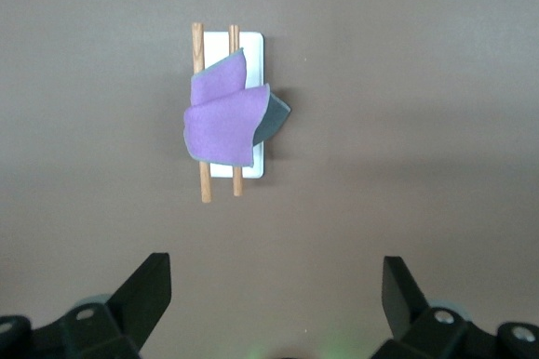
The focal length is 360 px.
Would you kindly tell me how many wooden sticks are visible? There are two wooden sticks.
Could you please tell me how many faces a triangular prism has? Five faces.
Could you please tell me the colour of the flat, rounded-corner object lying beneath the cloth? The flat object beneath the cloth is white.
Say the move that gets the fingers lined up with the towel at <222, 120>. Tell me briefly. Jog 95 mm to the left and 60 mm up.
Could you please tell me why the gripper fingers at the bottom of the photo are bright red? They're actually black, not red.
